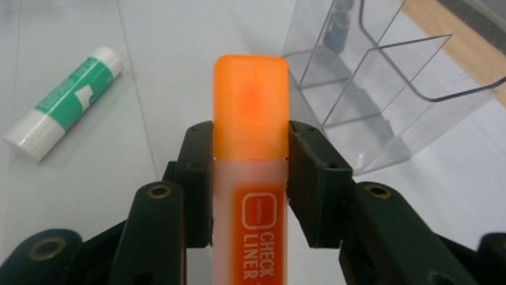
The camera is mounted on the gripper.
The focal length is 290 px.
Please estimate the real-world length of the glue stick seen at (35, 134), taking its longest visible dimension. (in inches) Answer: About 4 in.
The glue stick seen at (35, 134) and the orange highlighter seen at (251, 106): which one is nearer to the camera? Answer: The orange highlighter.
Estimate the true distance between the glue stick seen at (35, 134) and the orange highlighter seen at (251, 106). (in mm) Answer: About 154 mm.
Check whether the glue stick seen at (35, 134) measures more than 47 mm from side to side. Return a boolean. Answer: False
